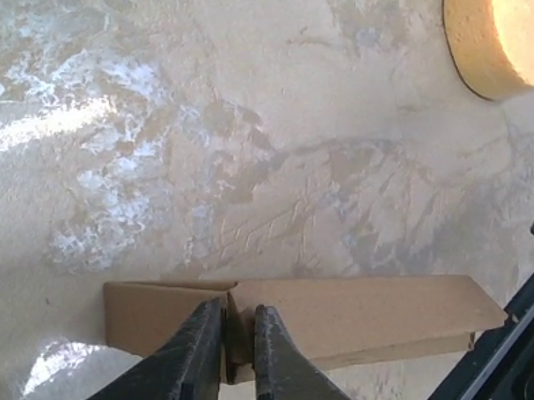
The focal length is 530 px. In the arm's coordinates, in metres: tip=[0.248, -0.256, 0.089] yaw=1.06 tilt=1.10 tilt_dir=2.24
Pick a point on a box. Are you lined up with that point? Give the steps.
Box: pixel (358, 320)
Going straight down, the gripper lands at: (236, 316)
Gap right in the image ≈ 0.048 m
Gap up in the image ≈ -0.002 m
Image right, in the arm's axes = (cos(yaw), sin(yaw)) = (cos(1.06), sin(1.06)) = (0.489, 0.872)
Image up, in the arm's axes = (-sin(yaw), cos(yaw)) = (-0.872, 0.489)
Move = gap right * image right + gap up * image up = 0.048 * (0.489, 0.872) + (-0.002) * (-0.872, 0.489) = (0.025, 0.041) m
Goal = tip + move = (0.248, -0.256) + (0.025, 0.041) = (0.273, -0.215) m
Distance to move = sqrt(0.025^2 + 0.041^2) = 0.048 m
Lined up (within 0.02 m)? 0.048 >= 0.02, so no
